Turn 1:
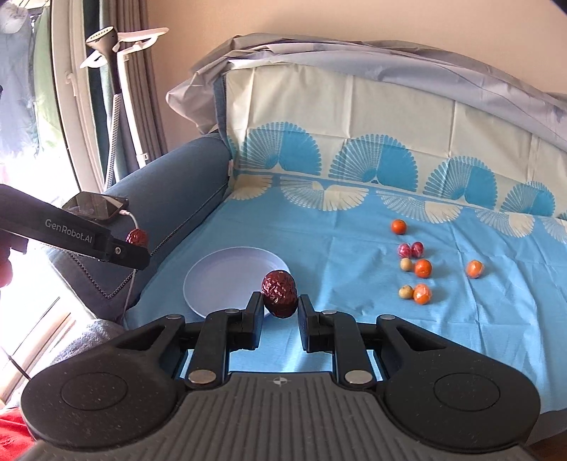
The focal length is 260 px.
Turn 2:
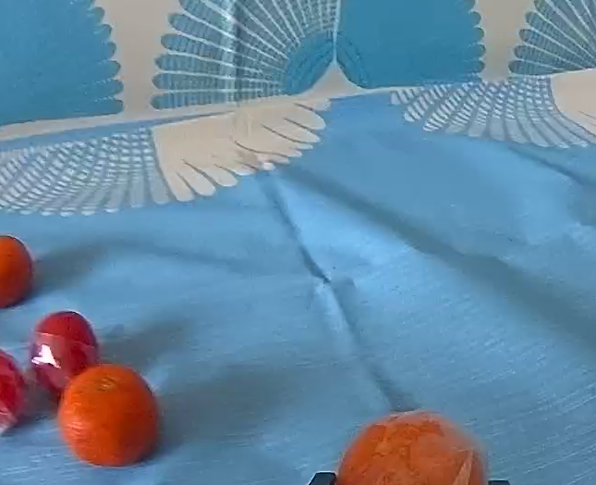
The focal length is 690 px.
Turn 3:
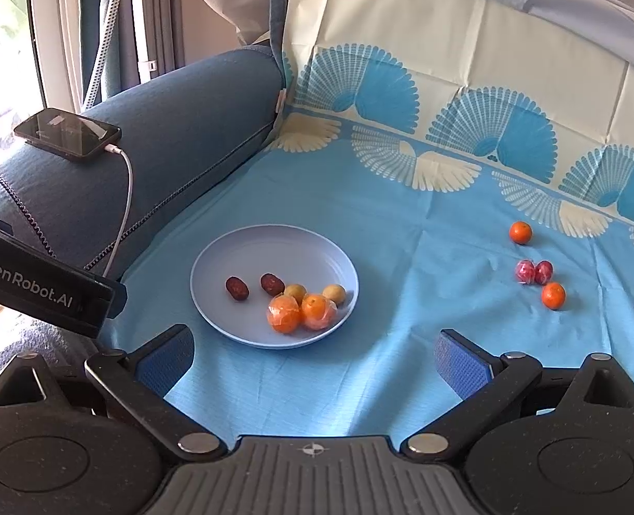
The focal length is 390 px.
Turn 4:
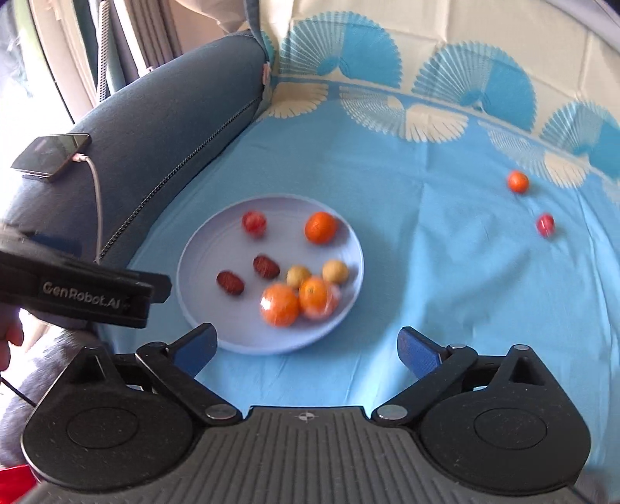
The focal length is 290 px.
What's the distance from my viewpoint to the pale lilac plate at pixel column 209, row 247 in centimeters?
32.5 cm

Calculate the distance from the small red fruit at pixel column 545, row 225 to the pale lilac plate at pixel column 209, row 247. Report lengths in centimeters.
45.0 cm

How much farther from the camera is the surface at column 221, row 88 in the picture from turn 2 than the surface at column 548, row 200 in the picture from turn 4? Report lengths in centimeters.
17.4 cm

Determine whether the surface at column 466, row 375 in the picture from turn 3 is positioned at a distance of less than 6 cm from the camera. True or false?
false

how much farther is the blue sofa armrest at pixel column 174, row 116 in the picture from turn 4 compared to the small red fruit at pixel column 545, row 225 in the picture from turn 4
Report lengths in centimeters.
5.8 cm

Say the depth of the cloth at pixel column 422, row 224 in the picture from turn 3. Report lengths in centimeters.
59.4 cm

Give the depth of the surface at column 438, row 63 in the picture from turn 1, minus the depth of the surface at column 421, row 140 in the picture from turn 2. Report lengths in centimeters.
9.2 cm

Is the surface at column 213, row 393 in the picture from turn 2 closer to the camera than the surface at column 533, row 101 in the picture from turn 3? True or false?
true

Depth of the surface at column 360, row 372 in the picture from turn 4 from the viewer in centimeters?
24.7 cm

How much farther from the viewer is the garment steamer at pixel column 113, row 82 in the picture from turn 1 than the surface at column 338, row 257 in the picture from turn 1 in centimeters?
11.0 cm

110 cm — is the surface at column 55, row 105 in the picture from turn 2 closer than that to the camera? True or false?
true

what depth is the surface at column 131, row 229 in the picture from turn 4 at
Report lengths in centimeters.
33.0 cm

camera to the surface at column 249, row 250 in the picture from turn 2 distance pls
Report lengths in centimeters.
34.9 cm

